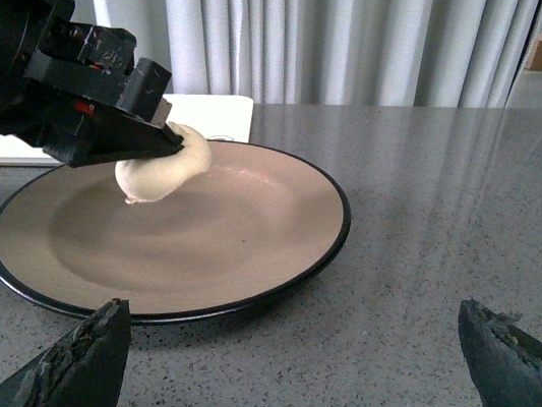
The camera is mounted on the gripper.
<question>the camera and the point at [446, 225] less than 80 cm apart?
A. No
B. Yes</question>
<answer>B</answer>
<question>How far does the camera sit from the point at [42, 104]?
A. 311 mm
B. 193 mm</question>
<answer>B</answer>
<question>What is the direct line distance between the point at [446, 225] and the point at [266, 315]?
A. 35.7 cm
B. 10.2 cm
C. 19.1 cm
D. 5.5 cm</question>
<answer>C</answer>
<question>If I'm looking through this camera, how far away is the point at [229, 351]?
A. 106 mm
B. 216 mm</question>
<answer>B</answer>
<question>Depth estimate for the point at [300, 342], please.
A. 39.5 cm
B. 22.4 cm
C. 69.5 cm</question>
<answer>B</answer>
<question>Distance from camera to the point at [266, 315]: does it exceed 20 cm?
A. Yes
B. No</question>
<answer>A</answer>
